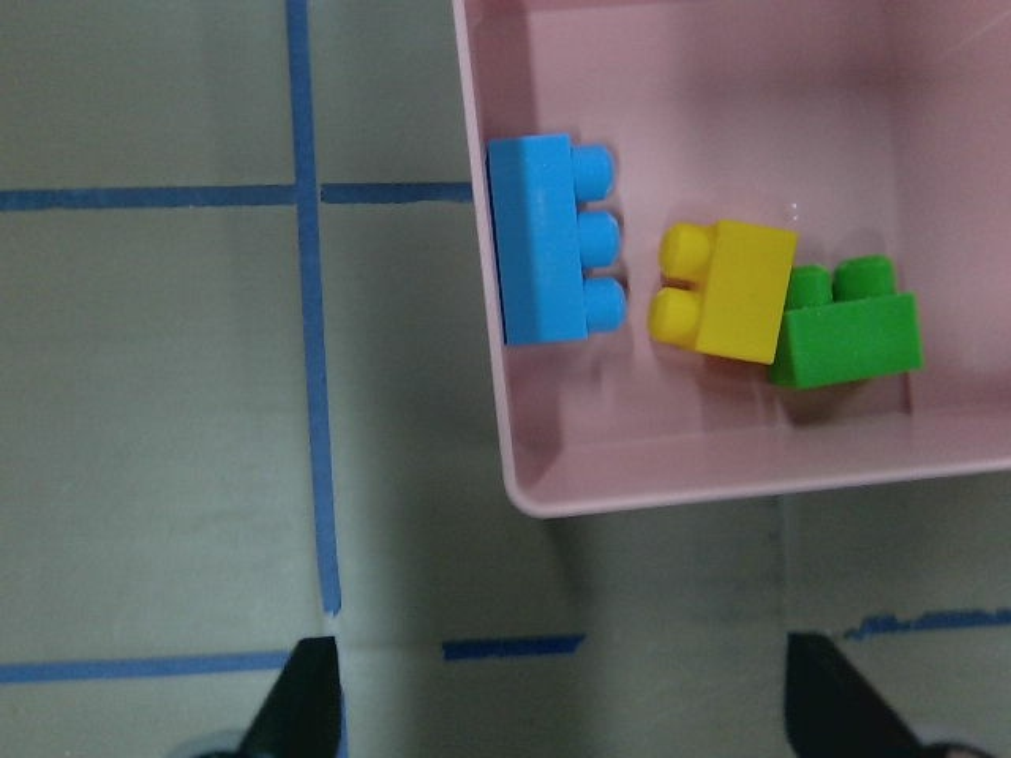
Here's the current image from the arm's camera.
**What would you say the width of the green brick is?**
6.6 centimeters

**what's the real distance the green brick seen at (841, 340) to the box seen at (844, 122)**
10.7 centimeters

